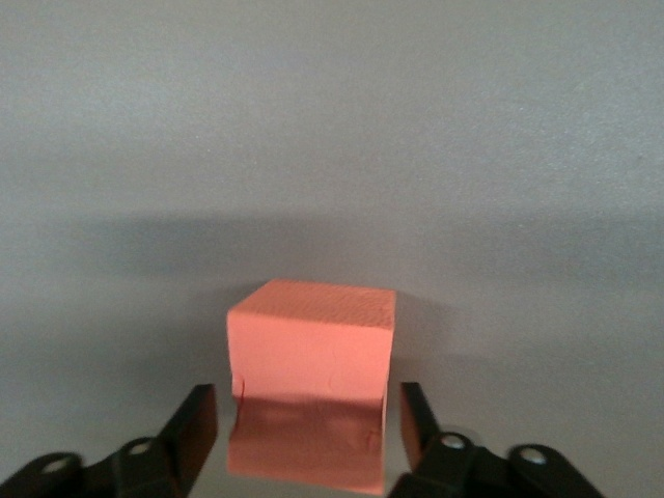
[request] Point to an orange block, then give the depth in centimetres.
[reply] (312, 347), 14.0 cm
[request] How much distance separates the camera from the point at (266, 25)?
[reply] 17.6 cm.
